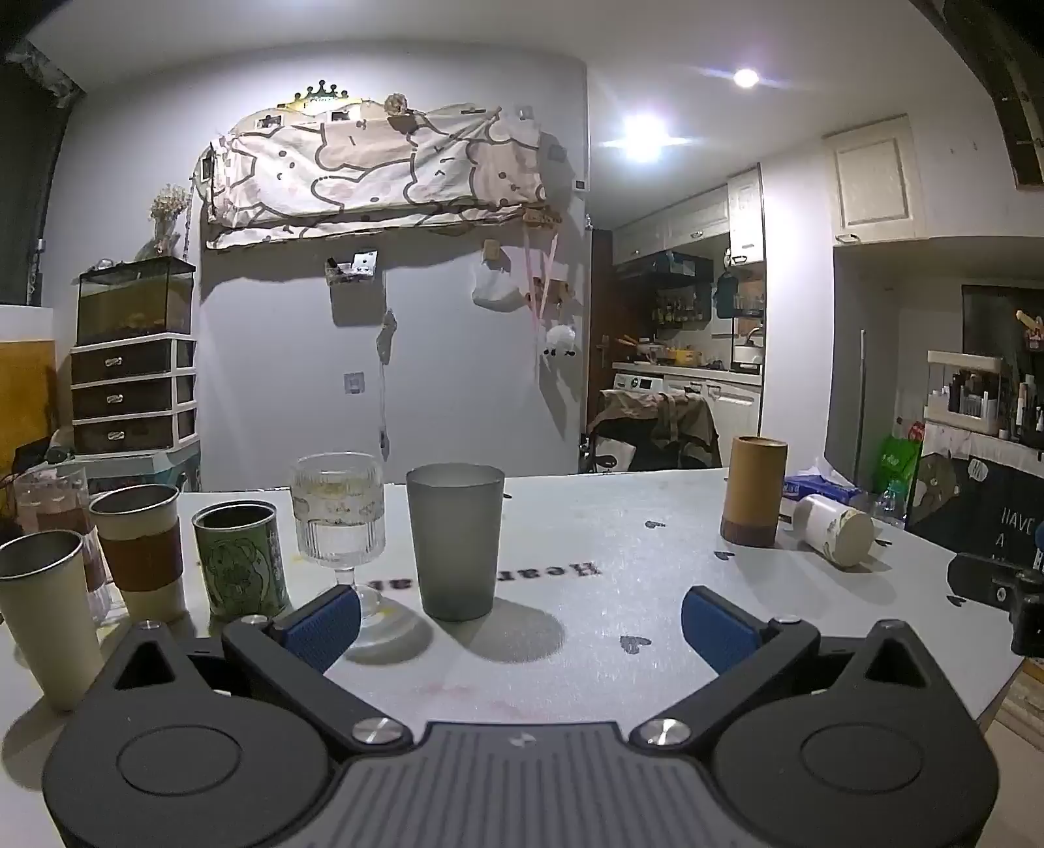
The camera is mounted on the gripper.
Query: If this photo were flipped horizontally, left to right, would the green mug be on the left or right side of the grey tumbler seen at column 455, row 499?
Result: right
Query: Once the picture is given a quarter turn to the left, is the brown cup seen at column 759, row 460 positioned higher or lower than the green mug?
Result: higher
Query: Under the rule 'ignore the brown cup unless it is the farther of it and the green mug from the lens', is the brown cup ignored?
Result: no
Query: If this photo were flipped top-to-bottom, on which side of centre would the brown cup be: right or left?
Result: right
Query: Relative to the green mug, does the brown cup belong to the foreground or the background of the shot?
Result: the background
